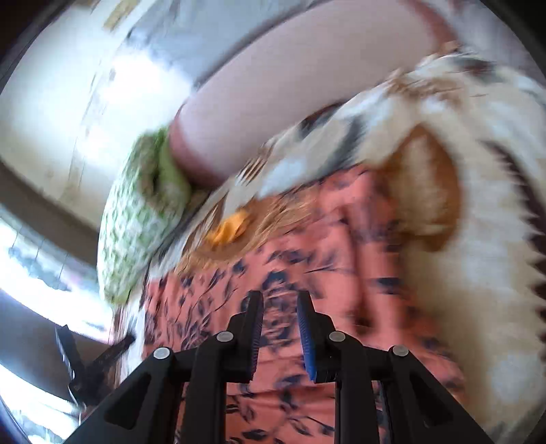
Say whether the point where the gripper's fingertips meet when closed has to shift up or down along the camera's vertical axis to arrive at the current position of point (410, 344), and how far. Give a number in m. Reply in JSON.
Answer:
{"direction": "down", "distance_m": 0.028}

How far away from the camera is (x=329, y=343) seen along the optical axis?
0.232 ft

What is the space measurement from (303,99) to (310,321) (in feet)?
1.311

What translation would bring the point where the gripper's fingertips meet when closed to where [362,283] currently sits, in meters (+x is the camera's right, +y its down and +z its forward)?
(0.062, -0.005, 0.014)

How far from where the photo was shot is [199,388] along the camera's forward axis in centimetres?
4.8

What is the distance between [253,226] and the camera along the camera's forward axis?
10.86 inches

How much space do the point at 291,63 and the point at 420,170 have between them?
1.050ft

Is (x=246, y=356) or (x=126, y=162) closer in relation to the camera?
(x=246, y=356)

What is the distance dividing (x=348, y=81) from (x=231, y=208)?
33.7cm

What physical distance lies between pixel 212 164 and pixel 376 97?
373mm

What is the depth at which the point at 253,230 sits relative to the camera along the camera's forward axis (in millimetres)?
273

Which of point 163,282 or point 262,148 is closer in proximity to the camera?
point 163,282

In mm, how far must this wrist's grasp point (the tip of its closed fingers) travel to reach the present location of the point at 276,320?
66

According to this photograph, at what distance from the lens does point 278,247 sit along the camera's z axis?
223 mm

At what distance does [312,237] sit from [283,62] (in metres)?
0.356

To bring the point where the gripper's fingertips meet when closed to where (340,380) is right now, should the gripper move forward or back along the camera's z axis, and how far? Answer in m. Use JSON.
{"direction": "back", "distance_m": 0.076}

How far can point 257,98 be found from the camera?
0.346 m

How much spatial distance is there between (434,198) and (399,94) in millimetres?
181

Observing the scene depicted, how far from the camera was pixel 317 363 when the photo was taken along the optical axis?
0.064m

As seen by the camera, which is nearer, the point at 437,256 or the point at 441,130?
the point at 437,256

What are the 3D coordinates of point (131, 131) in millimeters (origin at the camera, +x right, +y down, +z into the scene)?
(-577, -436, 601)

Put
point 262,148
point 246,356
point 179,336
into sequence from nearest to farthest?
point 246,356
point 179,336
point 262,148

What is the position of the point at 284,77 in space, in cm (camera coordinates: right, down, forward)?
(1.4, -31.5, 31.3)

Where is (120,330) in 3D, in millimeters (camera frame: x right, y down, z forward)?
(-534, 307, 524)

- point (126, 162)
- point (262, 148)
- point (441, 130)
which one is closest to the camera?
point (441, 130)

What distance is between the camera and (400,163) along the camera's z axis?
185mm

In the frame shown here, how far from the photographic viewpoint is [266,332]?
185 mm
